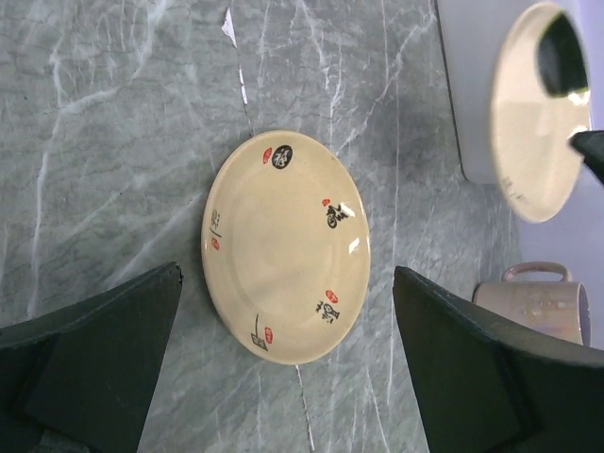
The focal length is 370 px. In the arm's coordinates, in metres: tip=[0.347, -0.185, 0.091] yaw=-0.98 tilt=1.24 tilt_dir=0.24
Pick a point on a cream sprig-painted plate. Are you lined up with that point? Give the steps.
Cream sprig-painted plate: at (286, 255)
Where the gripper would land if lowered straight down: (205, 279)
Offset right in the picture: about 0.065 m
Offset up in the picture: about 0.021 m
Picture right, in the arm's axes = (cos(yaw), sin(yaw)) = (cos(-0.98), sin(-0.98)) = (0.557, -0.830)
Picture up, in the arm's axes = (-sin(yaw), cos(yaw)) = (0.830, 0.557)
Move = offset right * picture right + offset up * picture up = 0.065 * (0.557, -0.830) + 0.021 * (0.830, 0.557) = (0.054, -0.042) m
New position = tip + move = (0.347, -0.185) + (0.054, -0.042) = (0.401, -0.227) m
Distance to move = sqrt(0.054^2 + (-0.042)^2) = 0.068 m
Lined up (within 0.02 m)? 0.068 >= 0.02, so no
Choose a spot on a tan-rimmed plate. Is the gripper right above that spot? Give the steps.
Tan-rimmed plate: at (538, 167)
Where the gripper would land if lowered straight down: (205, 279)
Offset right in the picture: about 0.217 m
Offset up in the picture: about 0.095 m
Picture right, in the arm's axes = (cos(yaw), sin(yaw)) = (cos(-0.98), sin(-0.98)) = (0.557, -0.830)
Picture up, in the arm's axes = (-sin(yaw), cos(yaw)) = (0.830, 0.557)
Move = offset right * picture right + offset up * picture up = 0.217 * (0.557, -0.830) + 0.095 * (0.830, 0.557) = (0.200, -0.127) m
New position = tip + move = (0.347, -0.185) + (0.200, -0.127) = (0.547, -0.312) m
Distance to move = sqrt(0.200^2 + (-0.127)^2) = 0.237 m
Lined up (within 0.02 m)? 0.237 >= 0.02, so no
